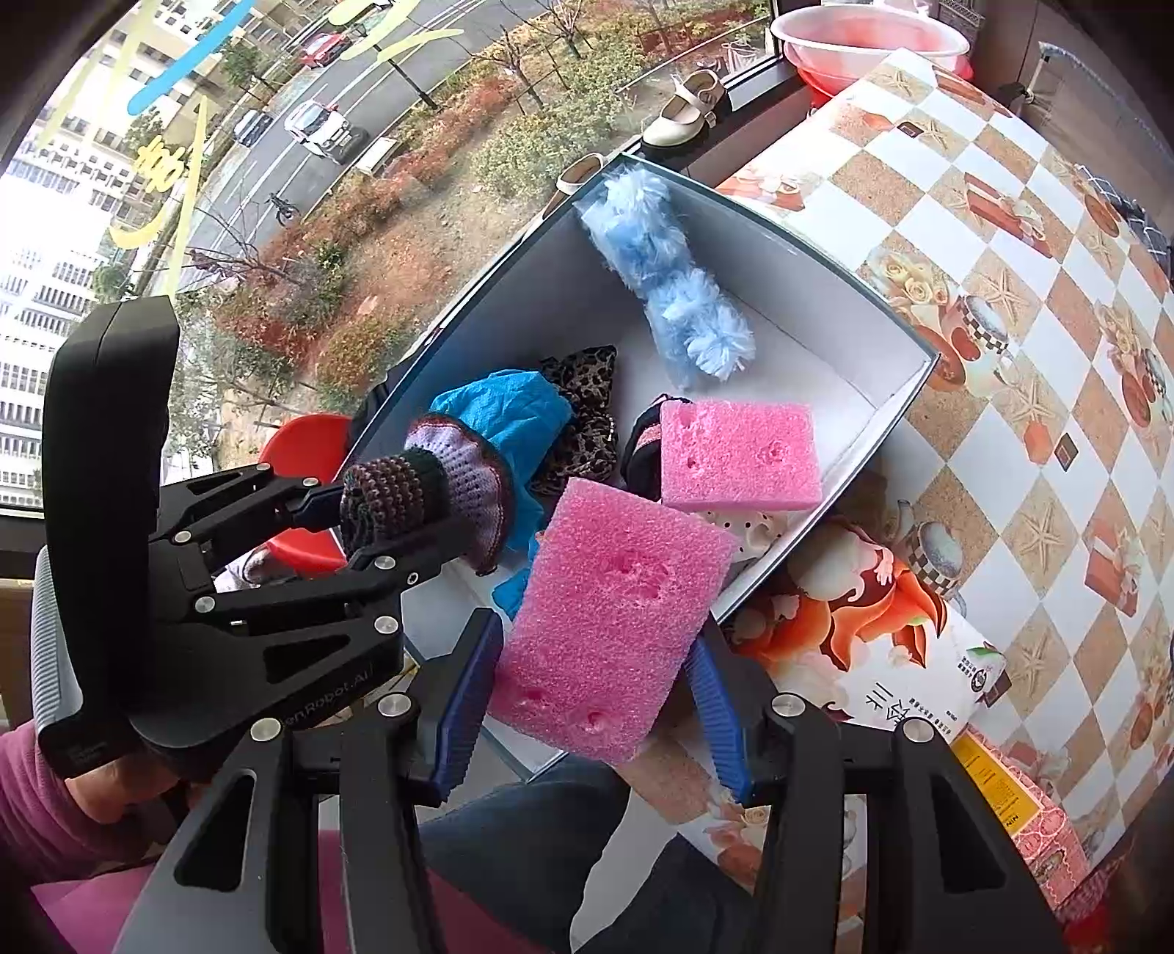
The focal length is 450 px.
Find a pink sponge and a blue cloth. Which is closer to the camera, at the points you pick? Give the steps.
Pink sponge: pixel (625, 577), depth ≈ 10.6 cm
Blue cloth: pixel (519, 412), depth ≈ 22.2 cm
Depths: 10.6 < 22.2
Closer to the camera: pink sponge
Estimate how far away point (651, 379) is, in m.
0.293
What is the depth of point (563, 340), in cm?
31.5
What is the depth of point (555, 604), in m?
0.109
